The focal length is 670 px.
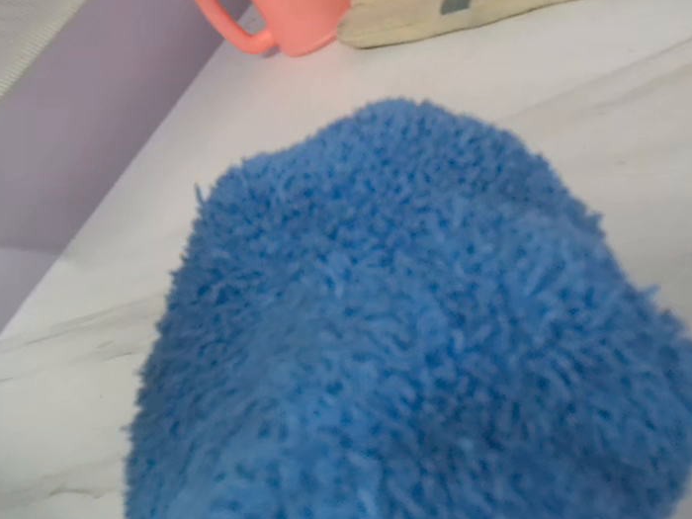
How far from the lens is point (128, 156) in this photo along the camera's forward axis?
68.6 centimetres

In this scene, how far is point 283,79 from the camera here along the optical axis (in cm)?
57.7

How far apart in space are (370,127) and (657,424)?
0.186 feet

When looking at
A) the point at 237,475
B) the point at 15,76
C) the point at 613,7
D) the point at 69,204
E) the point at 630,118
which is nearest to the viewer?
the point at 237,475

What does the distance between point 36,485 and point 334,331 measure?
1.333ft

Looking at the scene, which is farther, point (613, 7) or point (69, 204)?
point (69, 204)

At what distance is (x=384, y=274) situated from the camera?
0.072 m

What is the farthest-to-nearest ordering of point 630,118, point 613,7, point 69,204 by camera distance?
point 69,204 > point 613,7 > point 630,118

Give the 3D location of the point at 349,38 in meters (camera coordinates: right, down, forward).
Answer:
(0.000, -0.153, 0.527)

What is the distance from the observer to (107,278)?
521 mm

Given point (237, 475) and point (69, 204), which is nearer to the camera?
point (237, 475)

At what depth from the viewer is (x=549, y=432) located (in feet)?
0.201

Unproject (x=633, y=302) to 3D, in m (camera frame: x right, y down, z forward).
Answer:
(0.029, 0.004, 0.070)

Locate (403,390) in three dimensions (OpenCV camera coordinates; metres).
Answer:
(0.005, 0.011, 0.060)

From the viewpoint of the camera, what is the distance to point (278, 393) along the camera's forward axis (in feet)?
0.201

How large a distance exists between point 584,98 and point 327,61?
242mm

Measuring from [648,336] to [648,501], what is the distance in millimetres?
15

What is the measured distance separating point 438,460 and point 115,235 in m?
0.545

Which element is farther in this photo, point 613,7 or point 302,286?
point 613,7

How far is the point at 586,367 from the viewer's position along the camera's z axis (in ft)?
0.210

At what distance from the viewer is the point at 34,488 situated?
39.7cm

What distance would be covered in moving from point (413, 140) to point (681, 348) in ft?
0.152

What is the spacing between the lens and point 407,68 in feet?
1.571
